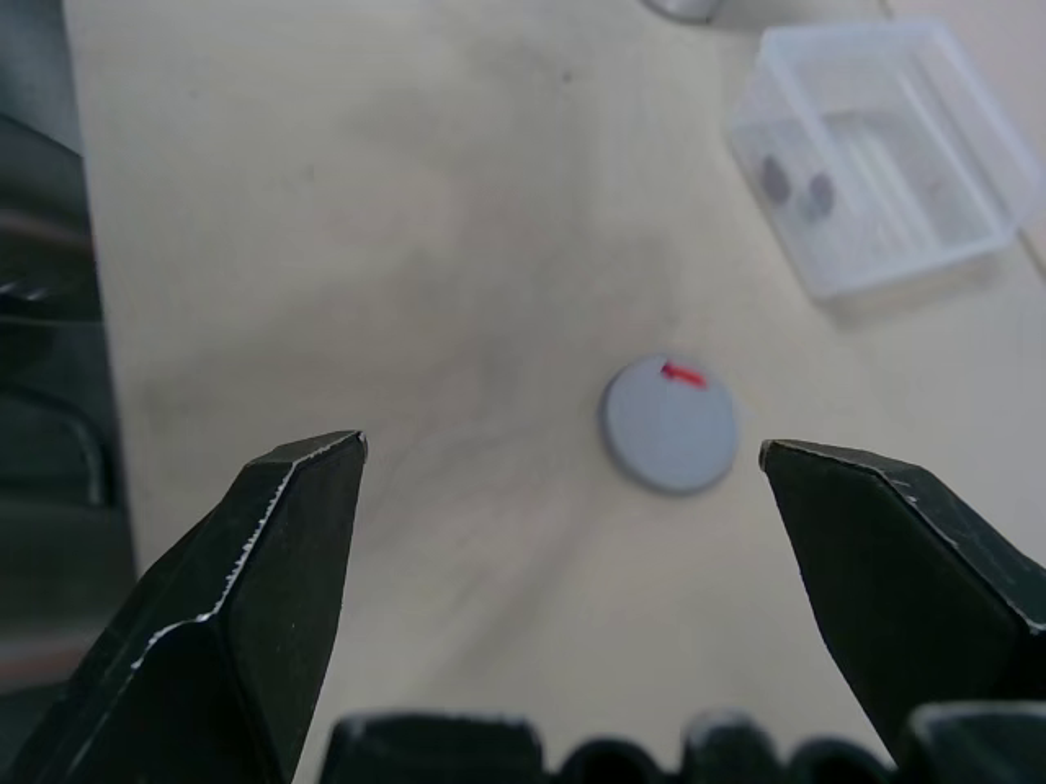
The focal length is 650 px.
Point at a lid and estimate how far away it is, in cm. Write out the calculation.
Position in the image: (669, 423)
Edge pixels: (668, 358), (668, 492)
Span in the image = 492 - 358 = 134 px
Physical span ≈ 4.9 cm
Distance from the camera = focal length · physical span / span in the image = 650 · 4.9 / 134 = 23.8 cm
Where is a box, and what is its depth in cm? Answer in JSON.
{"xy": [875, 154], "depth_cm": 30.8}
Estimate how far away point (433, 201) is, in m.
0.233
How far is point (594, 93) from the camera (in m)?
0.276
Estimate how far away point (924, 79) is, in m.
0.304
